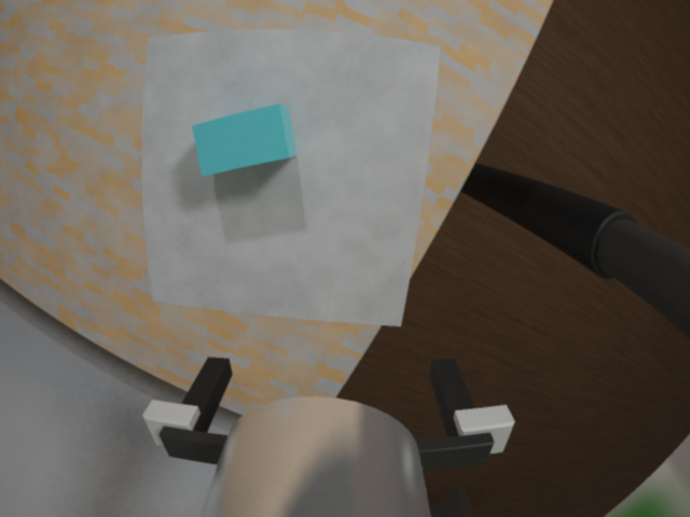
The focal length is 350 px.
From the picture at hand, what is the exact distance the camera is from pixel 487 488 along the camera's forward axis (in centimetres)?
195.9

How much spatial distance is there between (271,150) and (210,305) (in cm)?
20.3

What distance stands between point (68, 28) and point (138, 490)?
639mm

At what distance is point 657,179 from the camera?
3.954ft

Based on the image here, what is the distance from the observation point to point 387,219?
35.0cm

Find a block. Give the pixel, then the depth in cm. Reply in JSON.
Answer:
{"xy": [244, 139], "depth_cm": 27.4}

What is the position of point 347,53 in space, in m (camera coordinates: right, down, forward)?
(0.002, -0.195, 0.292)

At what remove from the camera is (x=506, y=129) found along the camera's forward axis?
3.815 ft

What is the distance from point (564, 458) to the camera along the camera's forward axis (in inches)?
74.67

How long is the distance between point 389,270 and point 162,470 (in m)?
0.48

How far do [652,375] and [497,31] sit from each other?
8.631 feet

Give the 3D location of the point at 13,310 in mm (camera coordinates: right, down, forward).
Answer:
(-697, 110, 493)

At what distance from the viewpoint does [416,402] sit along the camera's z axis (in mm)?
1611

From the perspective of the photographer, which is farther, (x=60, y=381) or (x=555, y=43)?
(x=555, y=43)

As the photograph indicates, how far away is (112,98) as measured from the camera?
0.30 meters

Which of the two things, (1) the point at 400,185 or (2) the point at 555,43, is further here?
(2) the point at 555,43

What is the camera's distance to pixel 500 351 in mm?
1512

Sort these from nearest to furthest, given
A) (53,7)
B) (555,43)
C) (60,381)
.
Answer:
(53,7), (60,381), (555,43)
